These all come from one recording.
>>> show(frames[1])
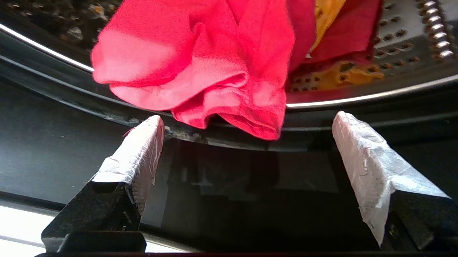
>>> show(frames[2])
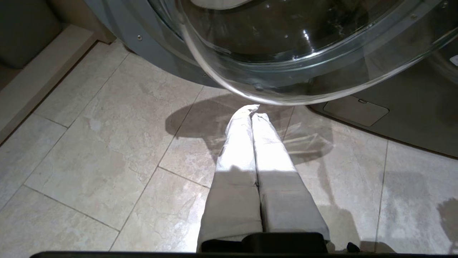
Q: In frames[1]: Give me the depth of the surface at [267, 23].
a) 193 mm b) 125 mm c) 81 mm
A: b
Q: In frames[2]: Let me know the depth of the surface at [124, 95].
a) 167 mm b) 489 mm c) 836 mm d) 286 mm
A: c
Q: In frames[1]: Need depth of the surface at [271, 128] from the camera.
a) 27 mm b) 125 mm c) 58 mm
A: b
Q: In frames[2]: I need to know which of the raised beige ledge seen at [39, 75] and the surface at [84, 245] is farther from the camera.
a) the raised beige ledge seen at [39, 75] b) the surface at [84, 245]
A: a
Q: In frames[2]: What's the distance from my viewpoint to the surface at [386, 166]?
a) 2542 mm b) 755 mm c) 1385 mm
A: b
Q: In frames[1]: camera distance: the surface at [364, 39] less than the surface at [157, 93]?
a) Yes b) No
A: b
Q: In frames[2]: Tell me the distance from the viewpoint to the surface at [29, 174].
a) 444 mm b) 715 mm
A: b
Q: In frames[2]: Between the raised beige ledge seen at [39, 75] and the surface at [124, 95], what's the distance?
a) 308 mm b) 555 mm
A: a
